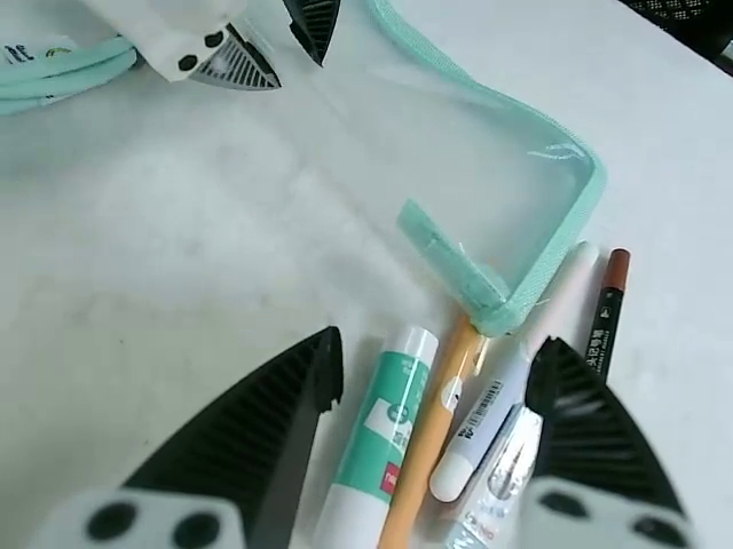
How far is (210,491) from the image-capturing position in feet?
0.27

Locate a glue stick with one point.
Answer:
[391,424]

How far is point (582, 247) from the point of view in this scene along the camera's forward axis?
0.25 meters

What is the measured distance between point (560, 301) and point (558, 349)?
4.75 inches

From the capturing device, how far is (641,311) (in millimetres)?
256

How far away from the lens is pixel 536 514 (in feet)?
0.25

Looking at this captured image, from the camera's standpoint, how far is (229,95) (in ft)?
0.77

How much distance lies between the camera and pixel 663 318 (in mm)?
258

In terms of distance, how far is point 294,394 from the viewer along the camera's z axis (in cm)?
10.5

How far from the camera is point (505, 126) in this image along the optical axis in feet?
0.91

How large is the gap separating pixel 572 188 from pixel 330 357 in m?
0.20

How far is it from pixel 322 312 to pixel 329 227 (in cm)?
3.9

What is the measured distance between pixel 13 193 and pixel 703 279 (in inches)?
12.61

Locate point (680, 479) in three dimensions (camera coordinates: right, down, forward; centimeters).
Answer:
(12.8, 8.7, 22.0)

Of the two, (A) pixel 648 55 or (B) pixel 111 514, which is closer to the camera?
(B) pixel 111 514

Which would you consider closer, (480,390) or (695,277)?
(480,390)

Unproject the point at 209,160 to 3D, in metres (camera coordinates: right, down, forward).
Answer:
(-0.071, -0.047, 0.214)

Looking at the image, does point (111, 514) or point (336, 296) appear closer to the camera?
point (111, 514)
